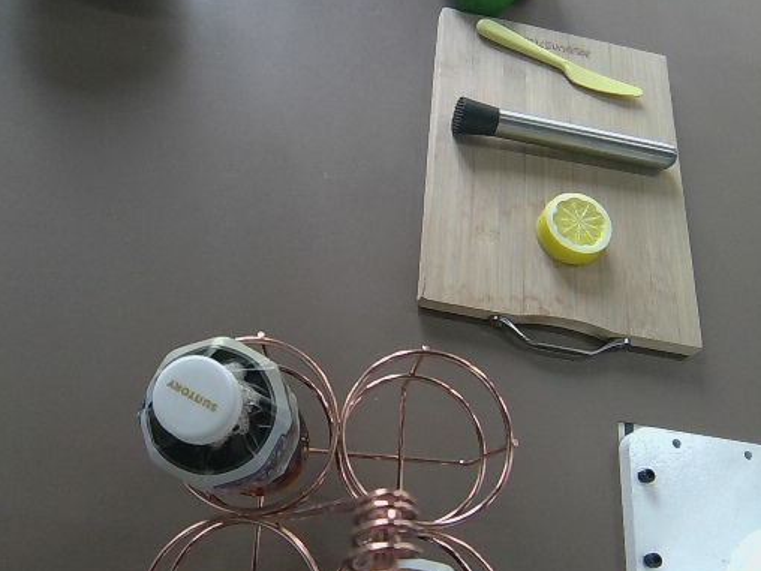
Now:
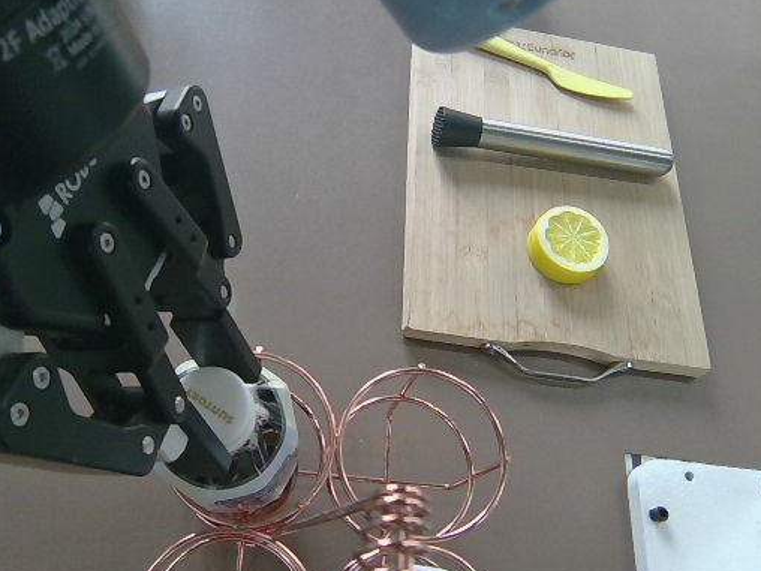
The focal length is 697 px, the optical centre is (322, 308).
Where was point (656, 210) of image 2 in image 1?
[659, 200]
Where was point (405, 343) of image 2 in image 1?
[419, 313]
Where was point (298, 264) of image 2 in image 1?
[324, 237]
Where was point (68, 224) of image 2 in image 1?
moved
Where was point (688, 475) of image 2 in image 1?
[675, 443]
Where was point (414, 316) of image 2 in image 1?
[428, 288]
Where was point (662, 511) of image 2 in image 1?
[650, 473]
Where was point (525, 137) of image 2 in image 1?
[538, 128]
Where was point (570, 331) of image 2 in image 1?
[572, 308]
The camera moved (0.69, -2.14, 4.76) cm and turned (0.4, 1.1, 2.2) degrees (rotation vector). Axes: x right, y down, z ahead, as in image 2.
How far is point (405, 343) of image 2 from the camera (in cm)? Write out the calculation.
Same point in image 1: (419, 313)
Lens distortion: small
Corrected for the turn = (419, 313) rotated by (-0.4, -1.1, -2.2) degrees = (406, 314)
Disparity in y = 314 − 343 = -29 px
Pixels from centre = 314 − 308 = 6 px
Depth = (focal length × move down − pixels from centre × move ahead) ÷ disparity = (697 × (-2.14) − 6 × 4.76) ÷ (-29) = (-1491.58 − 28.56) ÷ (-29) = -1520.14 ÷ (-29) = 52.4 cm
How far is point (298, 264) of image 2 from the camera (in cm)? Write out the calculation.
Same point in image 1: (324, 237)
Lens distortion: small
Corrected for the turn = (324, 237) rotated by (-0.4, -1.1, -2.2) degrees = (308, 242)
Disparity in y = 242 − 264 = -22 px
Pixels from centre = 242 − 308 = -66 px
Depth = (focal length × move down − pixels from centre × move ahead) ÷ disparity = (697 × (-2.14) − (-66) × 4.76) ÷ (-22) = (-1491.58 − (-314.16)) ÷ (-22) = -1177.42 ÷ (-22) = 53.5 cm
